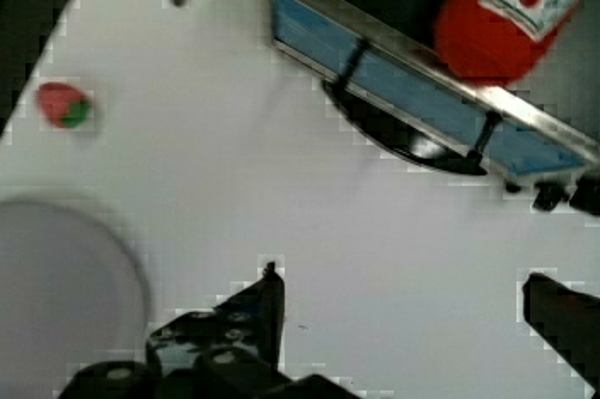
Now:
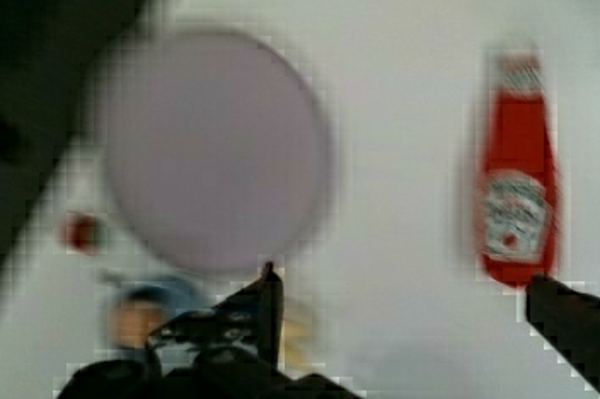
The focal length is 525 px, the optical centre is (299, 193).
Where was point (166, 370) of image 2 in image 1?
on the gripper
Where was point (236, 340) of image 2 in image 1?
on the gripper
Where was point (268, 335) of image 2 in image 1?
on the gripper
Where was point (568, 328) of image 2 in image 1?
on the gripper
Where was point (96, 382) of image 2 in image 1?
on the gripper
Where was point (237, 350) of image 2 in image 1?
on the gripper
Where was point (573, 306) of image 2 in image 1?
on the gripper
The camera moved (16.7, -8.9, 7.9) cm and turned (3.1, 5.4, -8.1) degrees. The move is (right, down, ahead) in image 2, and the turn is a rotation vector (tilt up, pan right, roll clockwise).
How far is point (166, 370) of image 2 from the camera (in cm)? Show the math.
In image 1: it moves with the camera, so can't triangulate
Depth ≈ 10.4 cm
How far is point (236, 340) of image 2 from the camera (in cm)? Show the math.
In image 1: it moves with the camera, so can't triangulate
Depth ≈ 11.2 cm
